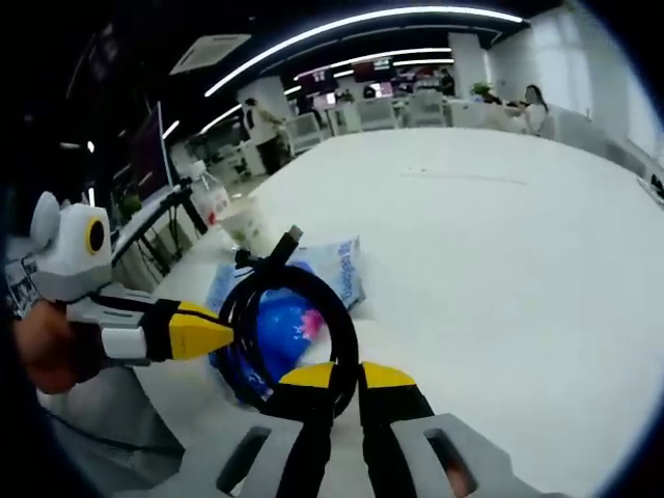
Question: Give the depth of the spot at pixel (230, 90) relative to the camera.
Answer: 304.9 cm

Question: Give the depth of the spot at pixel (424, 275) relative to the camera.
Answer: 23.1 cm

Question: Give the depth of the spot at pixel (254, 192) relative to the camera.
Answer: 62.9 cm

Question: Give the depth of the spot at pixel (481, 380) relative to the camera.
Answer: 13.2 cm

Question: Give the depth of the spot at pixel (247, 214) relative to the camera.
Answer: 30.3 cm

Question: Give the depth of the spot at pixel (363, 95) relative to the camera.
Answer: 226.9 cm

